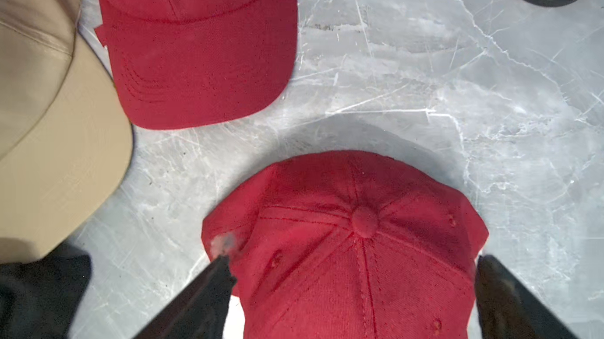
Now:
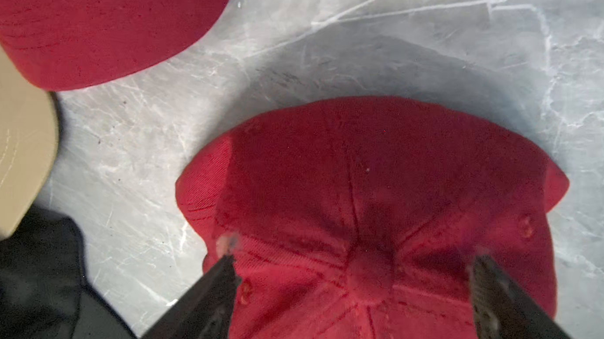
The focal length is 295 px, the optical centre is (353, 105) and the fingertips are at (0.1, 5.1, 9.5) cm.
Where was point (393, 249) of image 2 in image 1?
[378, 210]
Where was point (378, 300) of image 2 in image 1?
[370, 234]
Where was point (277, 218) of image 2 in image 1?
[308, 194]
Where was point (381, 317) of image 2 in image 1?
[370, 249]
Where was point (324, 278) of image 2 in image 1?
[338, 226]
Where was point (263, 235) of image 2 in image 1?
[299, 205]
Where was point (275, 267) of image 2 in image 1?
[306, 225]
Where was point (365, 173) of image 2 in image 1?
[361, 174]
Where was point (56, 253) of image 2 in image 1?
[66, 286]
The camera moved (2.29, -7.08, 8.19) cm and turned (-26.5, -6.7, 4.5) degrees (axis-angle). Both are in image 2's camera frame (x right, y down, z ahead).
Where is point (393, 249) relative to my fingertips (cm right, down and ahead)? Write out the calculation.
Match in image 1: (378, 210)
Lens distortion: small
Corrected for the turn = (378, 210) rotated by (26.5, 6.7, -4.5) degrees = (414, 66)
Shift in y = 66 - 249 = -183 px
Pixels from centre = 66 - 105 = -39 px
Depth = (focal length × move down - pixels from centre × move ahead) / shift = (295 × (-7.08) - (-39) × 8.19) / (-183) = (-2088.6 - (-319.41)) / (-183) = -1769.19 / (-183) = 9.7 cm
Right of the camera ≈ 1.3 cm
Down from the camera ≈ 4.4 cm
From the fingertips = (right, down, depth) - fingertips = (1.3, 4.4, 9.7) - (0.1, 5.1, 9.5) = (1.2, -0.7, 0.2) cm
Would the fingertips close on that exact spot? yes
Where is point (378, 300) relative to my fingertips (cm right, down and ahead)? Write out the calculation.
Match in image 1: (370, 234)
Lens distortion: small
Corrected for the turn = (370, 234) rotated by (26.5, 6.7, -4.5) degrees = (407, 88)
Shift in y = 88 - 300 = -212 px
Pixels from centre = 88 - 105 = -17 px
Depth = (focal length × move down - pixels from centre × move ahead) / shift = (295 × (-7.08) - (-17) × 8.19) / (-212) = (-2088.6 - (-139.23)) / (-212) = -1949.37 / (-212) = 9.2 cm
Right of the camera ≈ 0.8 cm
Down from the camera ≈ 5.7 cm
From the fingertips = (right, down, depth) - fingertips = (0.8, 5.7, 9.2) - (0.1, 5.1, 9.5) = (0.7, 0.6, -0.3) cm
Would the fingertips close on that exact spot? yes
